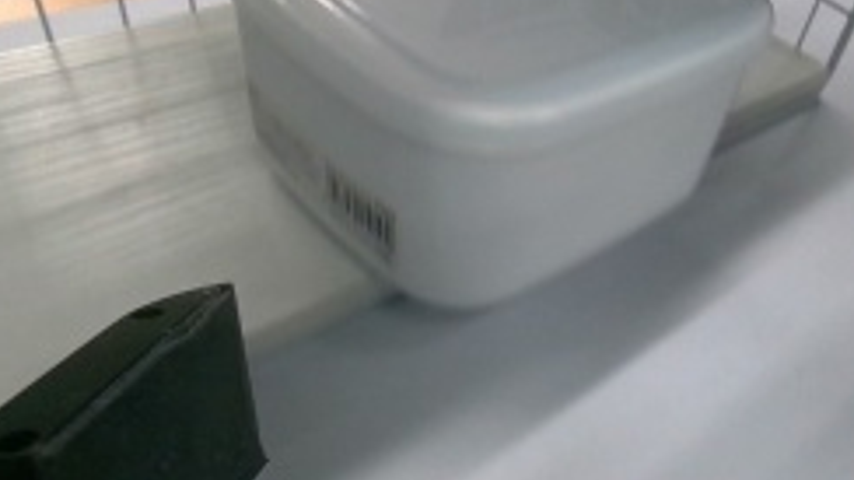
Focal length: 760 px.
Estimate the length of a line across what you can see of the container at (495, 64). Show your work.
Real size: about 12.6 cm
Opposite edges: (253, 115), (722, 115)
Apparent size = 722 - 253 = 469 px
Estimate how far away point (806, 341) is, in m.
0.237
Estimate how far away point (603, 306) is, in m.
0.234
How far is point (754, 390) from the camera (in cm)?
22.1
